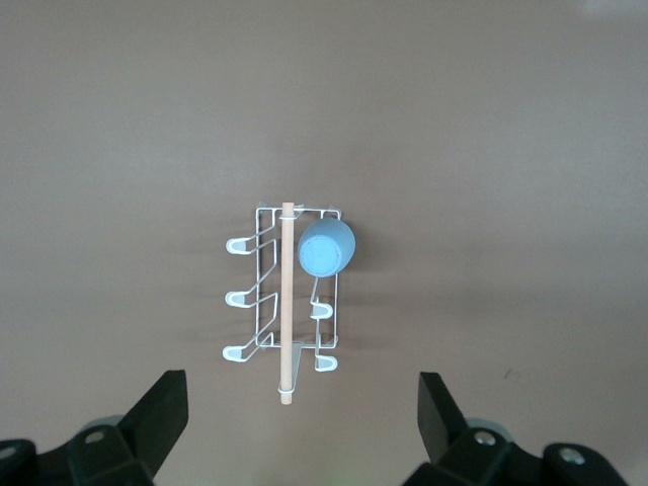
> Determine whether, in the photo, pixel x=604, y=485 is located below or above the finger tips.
In the photo, pixel x=604, y=485 is below the finger tips.
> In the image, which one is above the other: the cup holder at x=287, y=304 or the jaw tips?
The cup holder at x=287, y=304 appears above the jaw tips in the image.
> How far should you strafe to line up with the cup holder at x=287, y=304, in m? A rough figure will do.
Estimate: 0.04 metres to the left.
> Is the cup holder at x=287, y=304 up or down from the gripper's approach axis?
Go down.
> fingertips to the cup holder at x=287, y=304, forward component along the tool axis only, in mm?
Approx. 304 millimetres.
